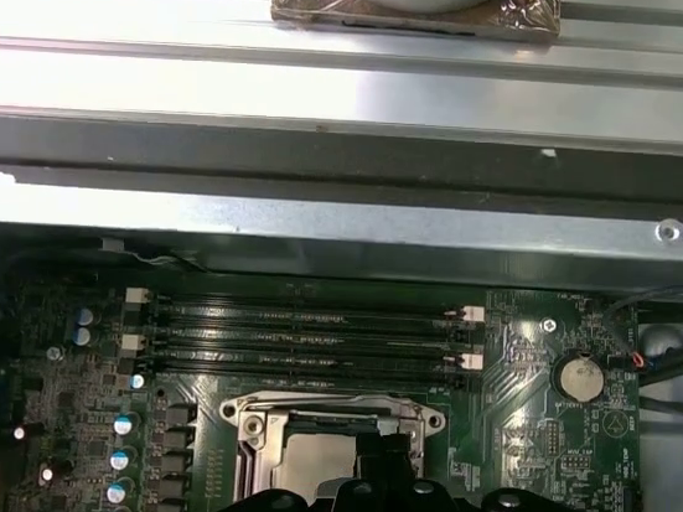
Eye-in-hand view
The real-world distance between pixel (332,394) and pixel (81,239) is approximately 122 millimeters.
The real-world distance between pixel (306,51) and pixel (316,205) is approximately 217 millimeters.
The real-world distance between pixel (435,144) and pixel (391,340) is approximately 153 millimeters.
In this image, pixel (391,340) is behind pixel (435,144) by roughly 142 millimeters.
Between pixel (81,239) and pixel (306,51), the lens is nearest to pixel (81,239).
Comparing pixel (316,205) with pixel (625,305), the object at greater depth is pixel (625,305).
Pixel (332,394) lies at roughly 223 millimeters from the camera.
